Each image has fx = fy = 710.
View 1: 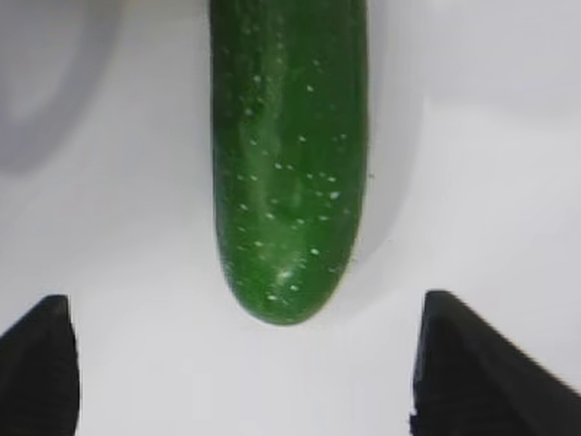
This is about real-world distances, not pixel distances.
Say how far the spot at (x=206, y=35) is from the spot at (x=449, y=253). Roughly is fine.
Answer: 10 cm
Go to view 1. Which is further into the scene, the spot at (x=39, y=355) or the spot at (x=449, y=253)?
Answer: the spot at (x=449, y=253)
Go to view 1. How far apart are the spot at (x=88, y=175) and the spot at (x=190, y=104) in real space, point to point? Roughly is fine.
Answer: 4 cm
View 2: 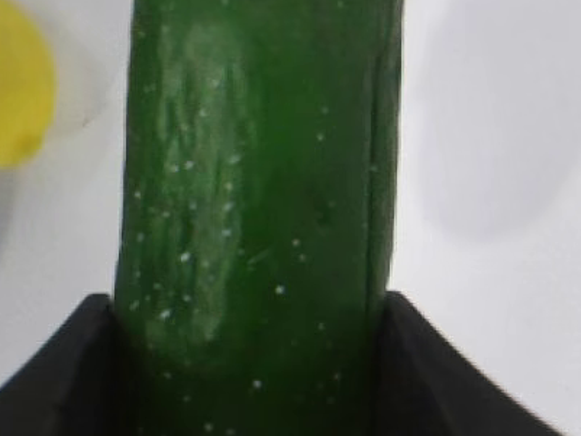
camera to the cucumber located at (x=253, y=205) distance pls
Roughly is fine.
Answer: 10 cm from the camera.
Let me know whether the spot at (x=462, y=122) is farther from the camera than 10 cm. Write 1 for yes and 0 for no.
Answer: 1
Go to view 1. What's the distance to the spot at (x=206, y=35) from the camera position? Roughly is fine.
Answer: I'd say 22 cm.
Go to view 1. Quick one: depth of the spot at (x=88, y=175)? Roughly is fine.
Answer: Estimated at 23 cm.
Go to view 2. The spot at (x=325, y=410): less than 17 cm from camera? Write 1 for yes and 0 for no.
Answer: 1
